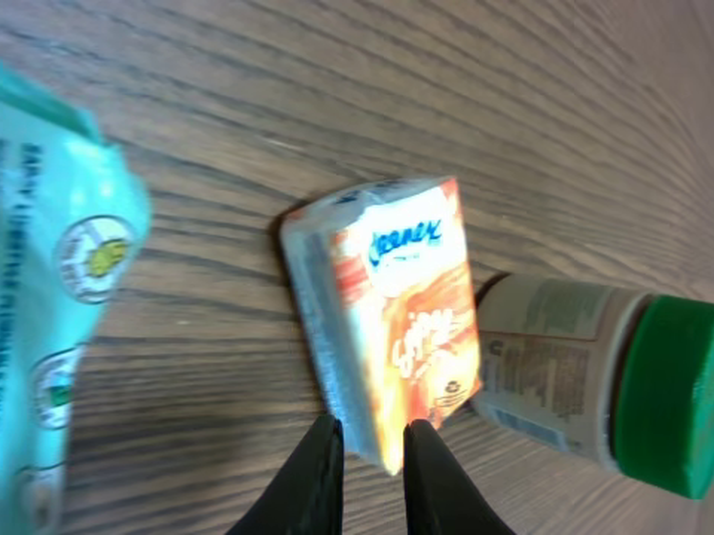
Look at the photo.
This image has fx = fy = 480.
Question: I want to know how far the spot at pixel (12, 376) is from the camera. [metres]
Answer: 0.067 m

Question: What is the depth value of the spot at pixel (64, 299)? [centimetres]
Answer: 6.7 cm

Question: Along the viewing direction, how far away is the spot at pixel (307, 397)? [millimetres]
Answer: 145 mm

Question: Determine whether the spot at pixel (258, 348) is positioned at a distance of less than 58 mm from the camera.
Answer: no

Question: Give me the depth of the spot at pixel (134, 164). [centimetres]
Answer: 10.5 cm

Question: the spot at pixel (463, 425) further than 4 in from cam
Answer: yes

